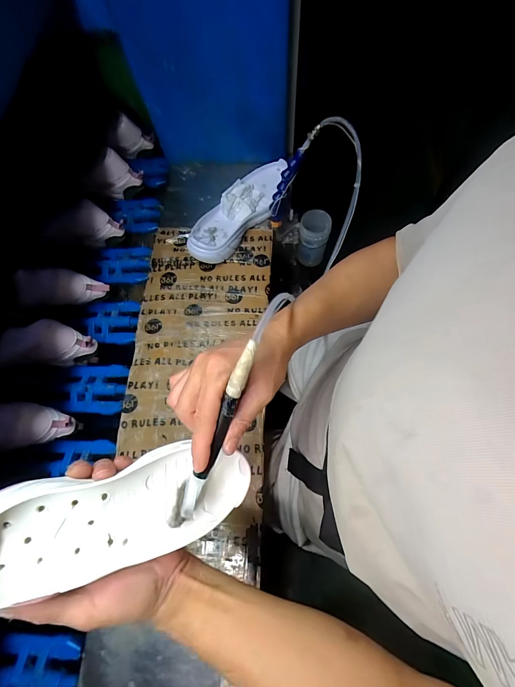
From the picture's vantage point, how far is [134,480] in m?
0.274

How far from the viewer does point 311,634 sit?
0.880ft

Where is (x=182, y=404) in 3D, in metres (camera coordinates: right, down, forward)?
(-0.066, 0.053, 0.267)

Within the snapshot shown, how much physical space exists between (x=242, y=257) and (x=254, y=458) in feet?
1.278

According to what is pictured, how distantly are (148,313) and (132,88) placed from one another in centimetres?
44.6

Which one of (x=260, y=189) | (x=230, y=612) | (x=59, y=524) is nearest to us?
(x=59, y=524)

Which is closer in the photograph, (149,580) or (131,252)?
(149,580)

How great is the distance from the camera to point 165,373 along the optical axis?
0.545 m

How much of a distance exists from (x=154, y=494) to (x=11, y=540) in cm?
10.4

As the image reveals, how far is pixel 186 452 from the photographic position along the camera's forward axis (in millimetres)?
300

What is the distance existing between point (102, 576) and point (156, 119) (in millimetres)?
815

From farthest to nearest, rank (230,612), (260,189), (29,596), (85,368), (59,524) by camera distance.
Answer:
1. (260,189)
2. (85,368)
3. (230,612)
4. (59,524)
5. (29,596)

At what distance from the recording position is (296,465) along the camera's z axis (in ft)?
1.378

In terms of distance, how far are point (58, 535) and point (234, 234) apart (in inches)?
21.12

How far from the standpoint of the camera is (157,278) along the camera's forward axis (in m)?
0.622

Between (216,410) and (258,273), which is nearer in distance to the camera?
(216,410)

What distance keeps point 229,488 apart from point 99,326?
0.472 metres

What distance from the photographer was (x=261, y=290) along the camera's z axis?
59.7cm

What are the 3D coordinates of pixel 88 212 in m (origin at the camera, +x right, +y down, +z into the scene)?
(-0.352, -0.273, 0.642)

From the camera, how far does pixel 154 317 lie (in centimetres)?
59.0

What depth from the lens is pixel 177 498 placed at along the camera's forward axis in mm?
290

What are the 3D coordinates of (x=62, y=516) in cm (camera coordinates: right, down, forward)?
(-15.6, 13.7, 24.2)

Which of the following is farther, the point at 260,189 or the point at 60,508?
the point at 260,189
